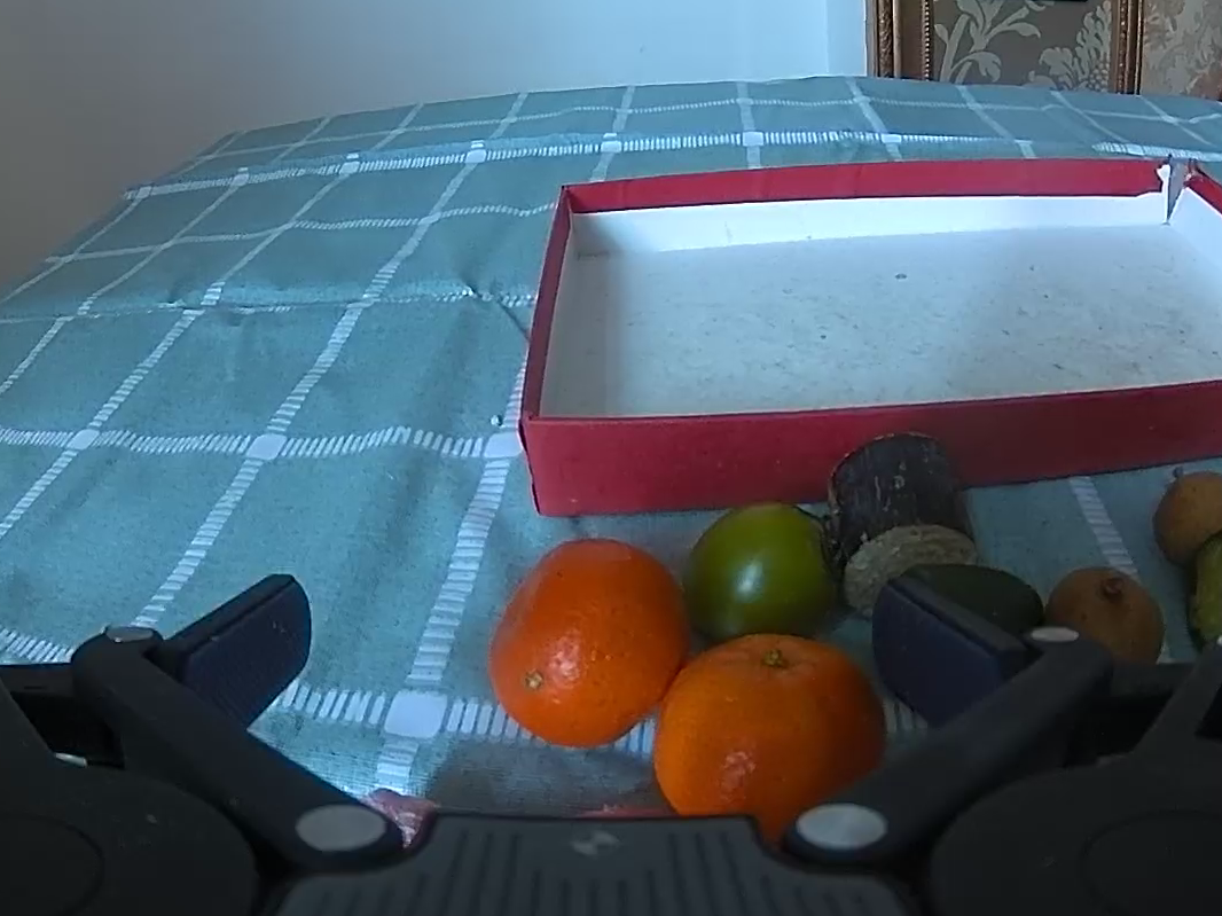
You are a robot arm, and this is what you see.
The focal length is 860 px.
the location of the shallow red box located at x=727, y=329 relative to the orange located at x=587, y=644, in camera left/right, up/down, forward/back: 5.1cm to the right, 6.7cm up and 16.0cm forward
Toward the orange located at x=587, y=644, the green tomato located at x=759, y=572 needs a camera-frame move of 3.6cm to the left, 0.8cm down and 2.3cm back.
